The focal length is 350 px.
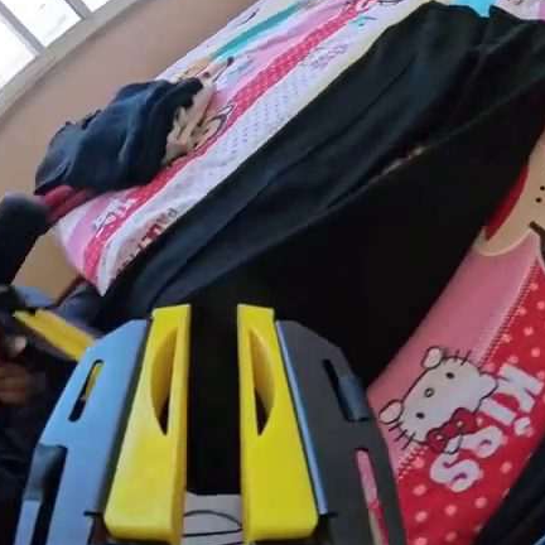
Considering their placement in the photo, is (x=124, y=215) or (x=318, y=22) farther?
(x=318, y=22)

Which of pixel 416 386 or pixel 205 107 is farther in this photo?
pixel 205 107

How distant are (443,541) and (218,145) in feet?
1.982

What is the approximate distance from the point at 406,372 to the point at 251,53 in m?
0.865

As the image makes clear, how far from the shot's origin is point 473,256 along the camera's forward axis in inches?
11.56

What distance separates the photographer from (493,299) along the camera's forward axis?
0.860ft

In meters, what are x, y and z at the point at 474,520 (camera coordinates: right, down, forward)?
(0.137, 0.148, 0.174)

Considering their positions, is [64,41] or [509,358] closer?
[509,358]

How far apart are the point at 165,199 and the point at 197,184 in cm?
5.7

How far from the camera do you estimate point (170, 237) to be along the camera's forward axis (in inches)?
18.88

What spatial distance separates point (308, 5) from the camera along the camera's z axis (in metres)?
0.941

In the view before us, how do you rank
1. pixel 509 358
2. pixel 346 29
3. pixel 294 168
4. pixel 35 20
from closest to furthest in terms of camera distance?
1. pixel 509 358
2. pixel 294 168
3. pixel 346 29
4. pixel 35 20

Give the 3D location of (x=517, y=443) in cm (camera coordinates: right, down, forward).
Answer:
(16.8, 10.4, 19.1)

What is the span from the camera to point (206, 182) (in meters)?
0.530

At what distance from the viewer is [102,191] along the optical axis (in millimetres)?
656

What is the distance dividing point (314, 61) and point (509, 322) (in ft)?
2.044

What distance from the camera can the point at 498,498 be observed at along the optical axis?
0.175 m

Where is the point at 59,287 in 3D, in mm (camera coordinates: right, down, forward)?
(-981, 47, 1457)

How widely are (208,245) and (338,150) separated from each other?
207mm

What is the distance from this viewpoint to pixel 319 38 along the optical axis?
0.730 m

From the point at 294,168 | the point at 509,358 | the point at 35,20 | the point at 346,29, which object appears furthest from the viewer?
the point at 35,20

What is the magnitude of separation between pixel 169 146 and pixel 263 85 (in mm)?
231

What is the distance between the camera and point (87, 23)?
4.180 ft
